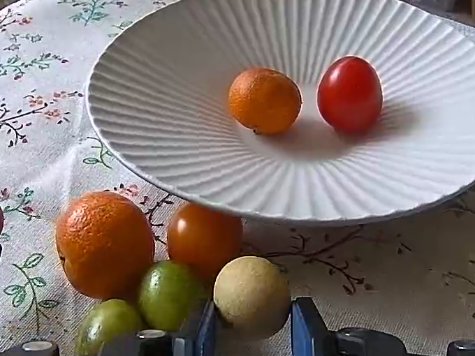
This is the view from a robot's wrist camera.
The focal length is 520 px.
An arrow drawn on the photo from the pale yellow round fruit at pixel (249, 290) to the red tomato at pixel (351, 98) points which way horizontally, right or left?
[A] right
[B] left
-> A
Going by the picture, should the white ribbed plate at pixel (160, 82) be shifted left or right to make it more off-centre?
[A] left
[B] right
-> A
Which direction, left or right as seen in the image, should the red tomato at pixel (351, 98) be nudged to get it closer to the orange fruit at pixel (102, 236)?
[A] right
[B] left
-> B
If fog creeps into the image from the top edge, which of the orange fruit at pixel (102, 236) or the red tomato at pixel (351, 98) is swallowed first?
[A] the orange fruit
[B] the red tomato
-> B
